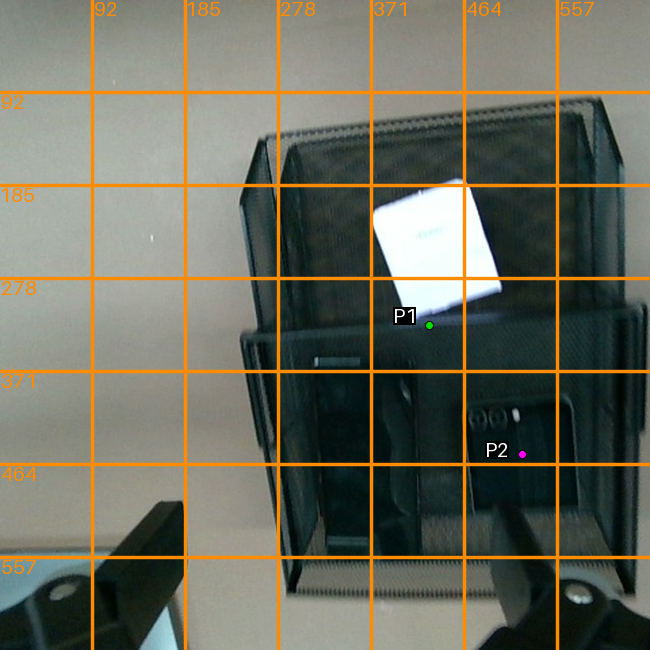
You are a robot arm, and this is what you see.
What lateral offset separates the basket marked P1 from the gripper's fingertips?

Right by 4.5 cm

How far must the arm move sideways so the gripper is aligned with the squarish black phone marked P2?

Right by 10.8 cm

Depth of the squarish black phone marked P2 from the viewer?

About 34.8 cm

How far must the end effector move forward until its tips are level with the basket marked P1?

About 17.2 cm

